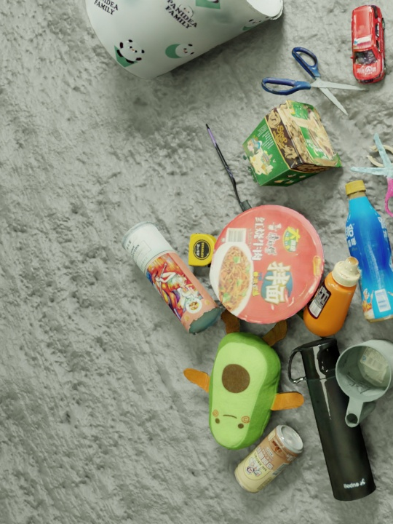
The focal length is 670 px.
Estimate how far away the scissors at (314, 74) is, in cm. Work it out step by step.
Edge pixels: (296, 47), (360, 91)
Real span across the view ≈ 12.2 cm
Apparent span = √((360 − 296)² + (91 − 47)²) = 78 px
Depth = focal length × real span ÷ apparent span = 670 × 12.2 ÷ 78 = 104.8 cm
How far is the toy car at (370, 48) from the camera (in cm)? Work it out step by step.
Edge pixels: (368, 4), (367, 83)
Real span across the view ≈ 12.2 cm
Apparent span = √((368 − 367)² + (83 − 4)²) = 79 px
Depth = focal length × real span ÷ apparent span = 670 × 12.2 ÷ 79 = 103.5 cm
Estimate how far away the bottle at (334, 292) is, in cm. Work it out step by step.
Edge pixels: (358, 261), (312, 333)
Real span across the view ≈ 13.1 cm
Apparent span = √((358 − 312)² + (333 − 261)²) = 85 px
Depth = focal length × real span ÷ apparent span = 670 × 13.1 ÷ 85 = 103.3 cm
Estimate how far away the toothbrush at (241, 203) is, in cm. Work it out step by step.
Edge pixels: (205, 125), (247, 209)
Real span across the view ≈ 16.3 cm
Apparent span = √((247 − 205)² + (209 − 125)²) = 94 px
Depth = focal length × real span ÷ apparent span = 670 × 16.3 ÷ 94 = 116.2 cm
